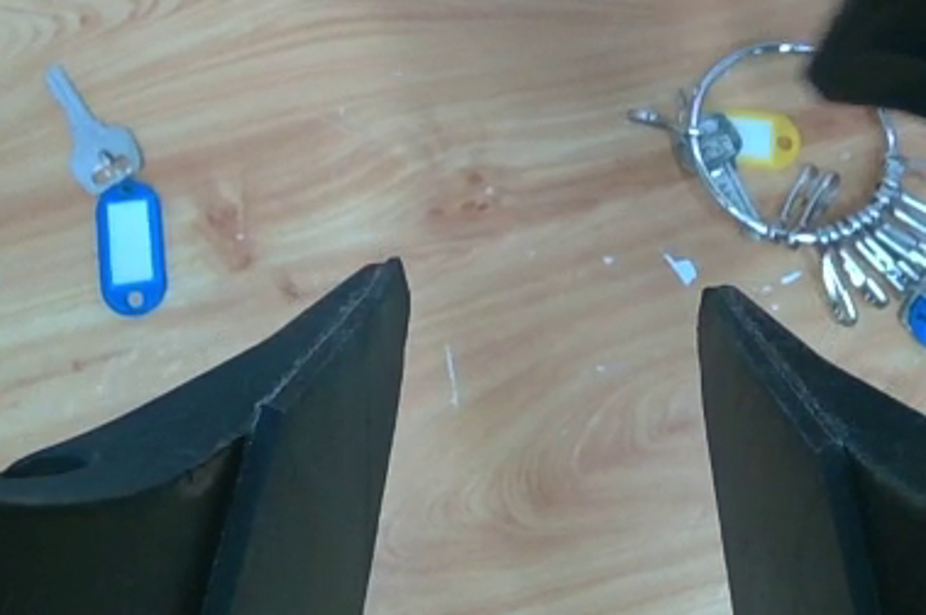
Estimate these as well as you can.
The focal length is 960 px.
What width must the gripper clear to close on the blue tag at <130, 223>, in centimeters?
I'd estimate 2.3 centimeters.
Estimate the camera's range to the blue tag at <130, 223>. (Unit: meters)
Approximately 0.341 meters.
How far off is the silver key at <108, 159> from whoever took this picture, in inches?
Roughly 13.6 inches.
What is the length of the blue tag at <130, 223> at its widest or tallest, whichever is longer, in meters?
My estimate is 0.048 meters.
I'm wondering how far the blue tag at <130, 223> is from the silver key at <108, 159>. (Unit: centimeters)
2.5 centimeters
